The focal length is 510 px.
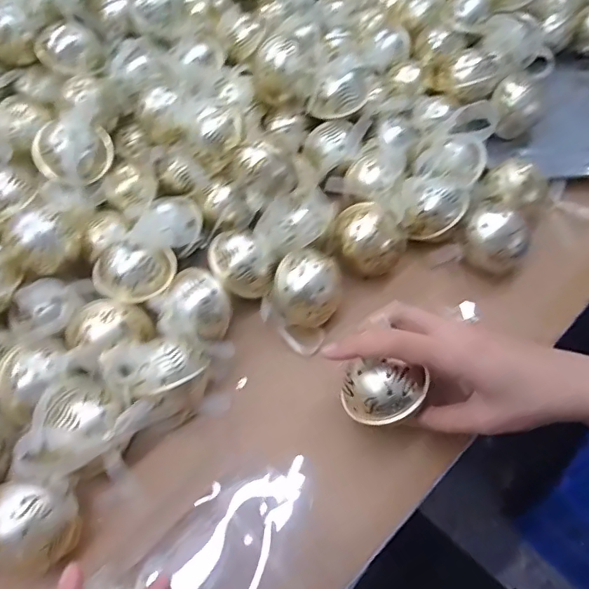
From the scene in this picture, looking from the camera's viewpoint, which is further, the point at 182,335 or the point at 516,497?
the point at 516,497

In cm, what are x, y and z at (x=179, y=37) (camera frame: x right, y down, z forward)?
(-10.8, -24.2, 46.9)

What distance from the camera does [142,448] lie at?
1.226ft

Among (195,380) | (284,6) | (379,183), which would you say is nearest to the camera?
(195,380)

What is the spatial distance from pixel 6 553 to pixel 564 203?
1.684ft

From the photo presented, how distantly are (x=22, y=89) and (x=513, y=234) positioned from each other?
1.531 ft

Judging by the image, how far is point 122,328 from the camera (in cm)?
35.8

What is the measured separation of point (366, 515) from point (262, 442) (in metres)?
0.097

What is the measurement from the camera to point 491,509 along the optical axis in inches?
42.50

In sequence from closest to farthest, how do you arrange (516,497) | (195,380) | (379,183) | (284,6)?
(195,380)
(379,183)
(284,6)
(516,497)

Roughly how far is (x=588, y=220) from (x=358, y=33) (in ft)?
1.069

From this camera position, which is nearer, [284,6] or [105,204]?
[105,204]

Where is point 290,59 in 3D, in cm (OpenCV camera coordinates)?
(-0.4, -20.8, 44.6)

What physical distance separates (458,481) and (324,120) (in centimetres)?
91.0

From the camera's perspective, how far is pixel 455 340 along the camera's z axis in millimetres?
316

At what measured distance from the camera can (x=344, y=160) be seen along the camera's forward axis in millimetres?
459

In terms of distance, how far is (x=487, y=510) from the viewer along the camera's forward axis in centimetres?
108.4

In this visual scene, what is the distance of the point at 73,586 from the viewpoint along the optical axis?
10.03 inches

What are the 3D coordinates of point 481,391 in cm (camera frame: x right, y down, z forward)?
(11.3, 5.8, 31.2)

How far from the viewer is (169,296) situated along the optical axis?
37.1cm

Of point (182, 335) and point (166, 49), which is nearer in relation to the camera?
point (182, 335)

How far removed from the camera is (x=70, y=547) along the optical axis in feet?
0.995

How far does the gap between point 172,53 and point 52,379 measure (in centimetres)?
31.0
